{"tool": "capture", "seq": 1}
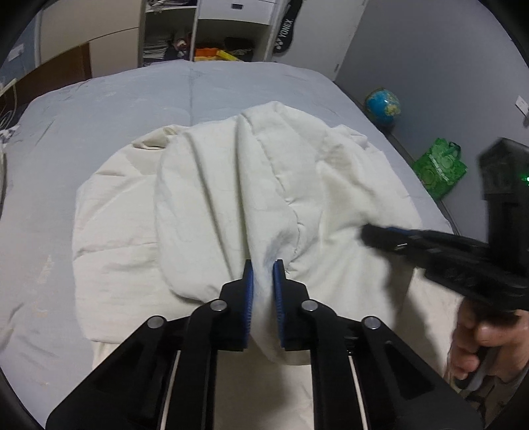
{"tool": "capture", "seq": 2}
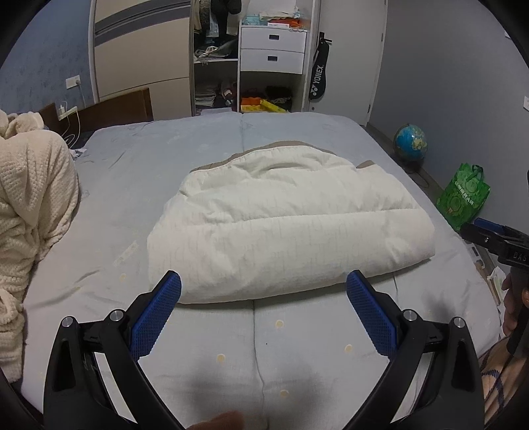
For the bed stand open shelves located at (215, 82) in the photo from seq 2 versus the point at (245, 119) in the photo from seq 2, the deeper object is the bed stand open shelves located at (215, 82) in the photo from seq 2.
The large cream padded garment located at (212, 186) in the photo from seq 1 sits 6.1in from the camera.
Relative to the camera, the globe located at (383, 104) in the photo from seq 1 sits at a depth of 43.3in.
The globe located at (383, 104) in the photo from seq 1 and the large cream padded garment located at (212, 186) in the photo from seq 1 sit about 59.0in from each other.
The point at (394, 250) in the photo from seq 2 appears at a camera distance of 11.1in.
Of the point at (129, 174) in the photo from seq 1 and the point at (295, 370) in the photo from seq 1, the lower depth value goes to the point at (295, 370) in the photo from seq 1.
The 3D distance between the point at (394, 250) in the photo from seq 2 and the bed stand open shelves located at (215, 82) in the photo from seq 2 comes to 74.9in.
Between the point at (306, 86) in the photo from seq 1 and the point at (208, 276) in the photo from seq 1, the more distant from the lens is the point at (306, 86) in the photo from seq 1.
